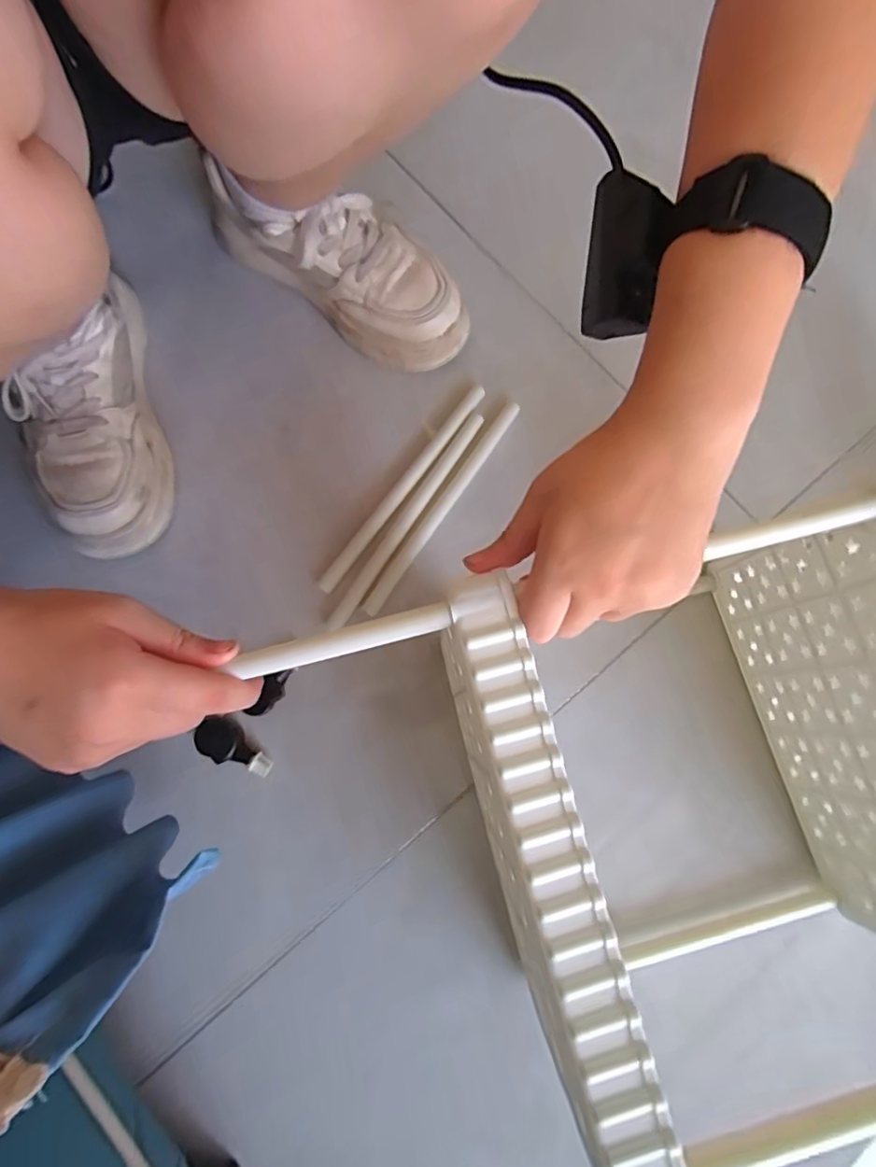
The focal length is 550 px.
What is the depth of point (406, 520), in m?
0.47
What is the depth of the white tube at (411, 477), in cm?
48.5
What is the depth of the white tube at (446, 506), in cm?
48.5
